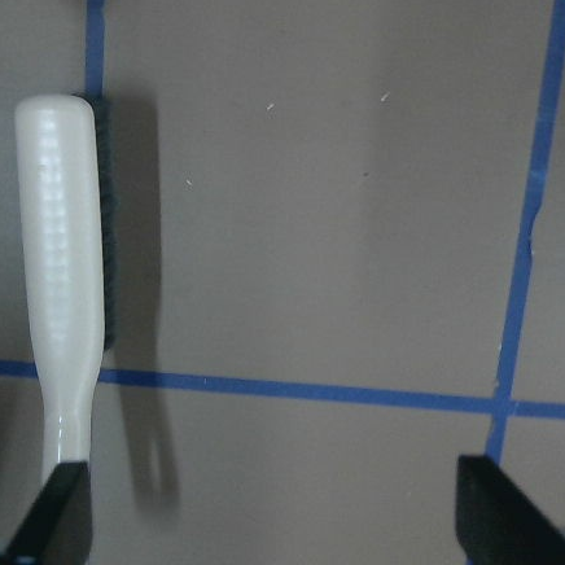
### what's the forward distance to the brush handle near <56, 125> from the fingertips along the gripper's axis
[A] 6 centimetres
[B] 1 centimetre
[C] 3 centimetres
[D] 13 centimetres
D

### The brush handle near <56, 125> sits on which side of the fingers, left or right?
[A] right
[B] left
B

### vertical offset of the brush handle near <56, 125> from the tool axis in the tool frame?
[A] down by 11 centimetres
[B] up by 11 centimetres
B

